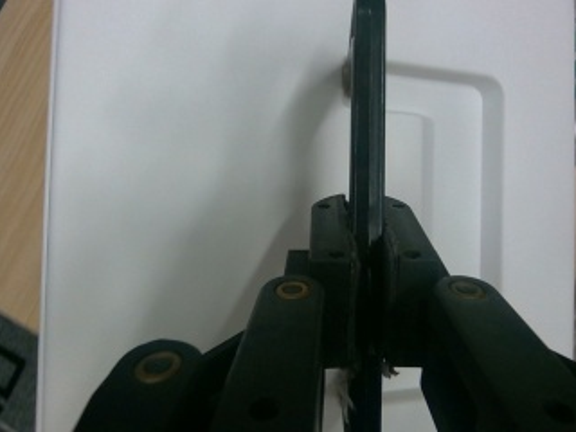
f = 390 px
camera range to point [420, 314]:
0.078 meters
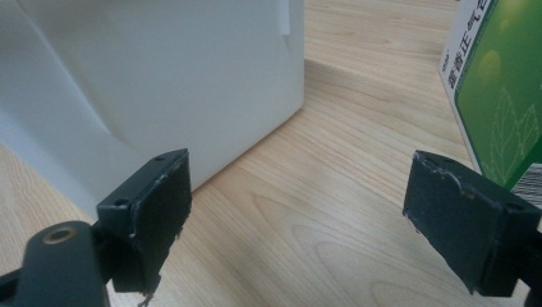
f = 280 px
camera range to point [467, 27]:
0.183 meters
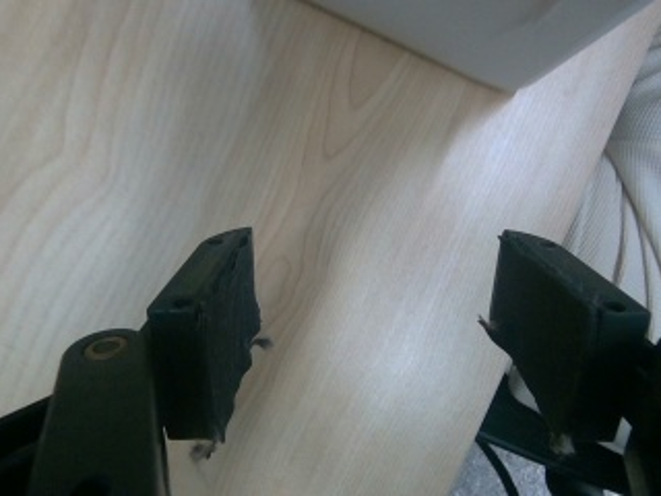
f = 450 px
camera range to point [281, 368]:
0.218 meters
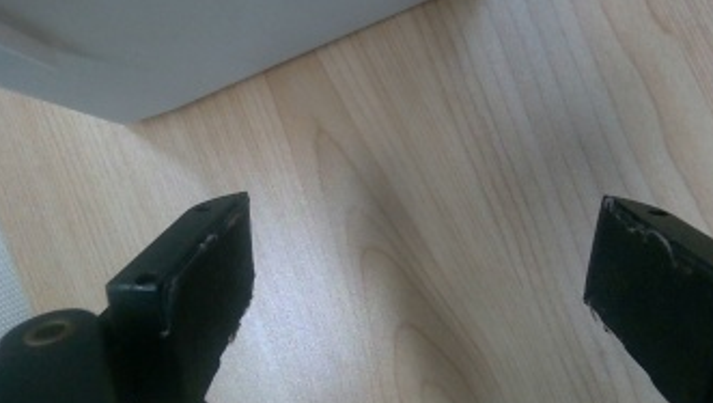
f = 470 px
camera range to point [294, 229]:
0.171 meters
